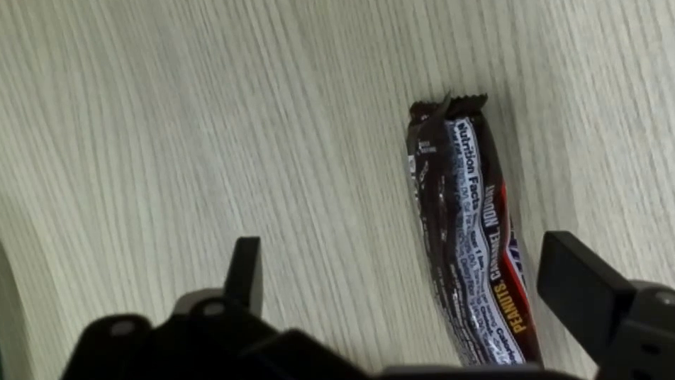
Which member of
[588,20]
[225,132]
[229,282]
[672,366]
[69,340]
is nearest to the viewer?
[672,366]

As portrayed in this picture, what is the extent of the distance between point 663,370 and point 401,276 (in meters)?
0.148

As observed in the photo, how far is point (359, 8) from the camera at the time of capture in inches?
8.81

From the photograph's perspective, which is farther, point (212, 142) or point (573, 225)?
point (212, 142)

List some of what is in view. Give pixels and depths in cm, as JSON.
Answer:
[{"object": "brown bar", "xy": [473, 244], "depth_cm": 19.8}]

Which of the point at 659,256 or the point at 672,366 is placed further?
the point at 659,256

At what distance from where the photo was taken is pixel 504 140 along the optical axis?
218mm

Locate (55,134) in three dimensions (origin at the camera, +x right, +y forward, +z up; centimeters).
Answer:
(-15.0, 26.8, 3.0)

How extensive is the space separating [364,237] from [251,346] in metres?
0.144

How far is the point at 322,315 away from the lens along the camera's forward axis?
24.6 centimetres

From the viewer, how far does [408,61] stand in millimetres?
222

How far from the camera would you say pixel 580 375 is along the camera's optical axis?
8.81 inches

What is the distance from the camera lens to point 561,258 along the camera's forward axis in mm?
151

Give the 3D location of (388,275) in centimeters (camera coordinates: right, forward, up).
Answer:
(2.3, 23.6, -3.9)

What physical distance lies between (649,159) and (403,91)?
97 millimetres

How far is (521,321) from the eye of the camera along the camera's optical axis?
201 millimetres

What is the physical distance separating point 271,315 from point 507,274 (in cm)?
11.3

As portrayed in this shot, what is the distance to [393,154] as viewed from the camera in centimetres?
22.8
